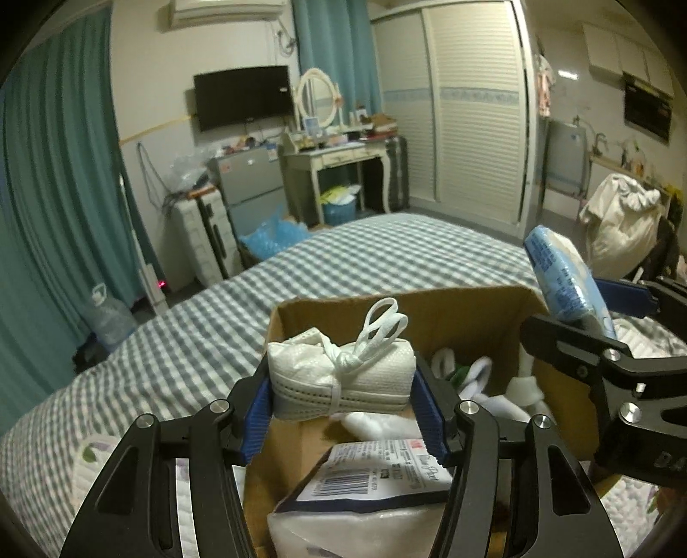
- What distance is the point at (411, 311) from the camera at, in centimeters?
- I'd say 19 centimeters.
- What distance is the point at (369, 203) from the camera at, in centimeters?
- I'd say 235 centimeters.
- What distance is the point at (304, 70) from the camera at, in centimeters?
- I'd say 156 centimeters.
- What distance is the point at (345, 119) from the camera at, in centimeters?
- I'd say 197 centimeters.
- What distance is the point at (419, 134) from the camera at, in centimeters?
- I'd say 203 centimeters.
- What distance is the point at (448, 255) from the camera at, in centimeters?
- I'd say 39 centimeters.
